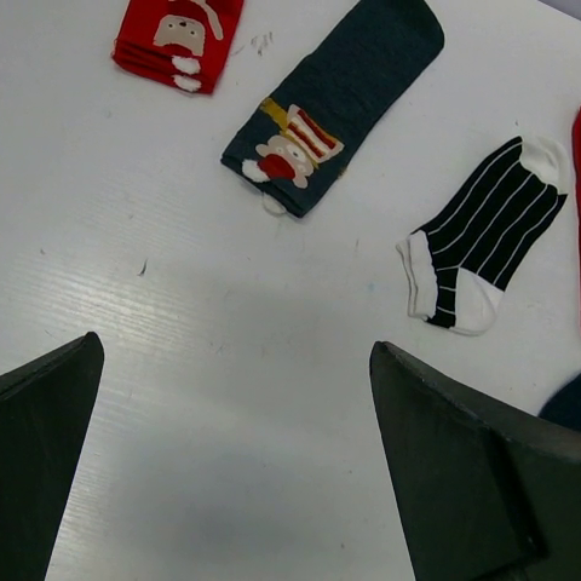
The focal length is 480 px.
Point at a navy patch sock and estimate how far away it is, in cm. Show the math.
Pixel: (335, 103)
Opposite edges: (300, 63), (374, 124)
Size in pixels = sqrt((374 - 300)**2 + (124 - 63)**2) = 96 px
Actual size ~ 7.9 cm
Depth = focal length * actual size / size in pixels = 480 * 7.9 / 96 = 39.5 cm
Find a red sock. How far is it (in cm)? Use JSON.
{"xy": [176, 35], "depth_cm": 36.5}
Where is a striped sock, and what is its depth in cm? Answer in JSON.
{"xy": [485, 235], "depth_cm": 39.1}
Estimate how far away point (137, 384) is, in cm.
32.5
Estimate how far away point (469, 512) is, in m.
0.082
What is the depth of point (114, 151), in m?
0.350
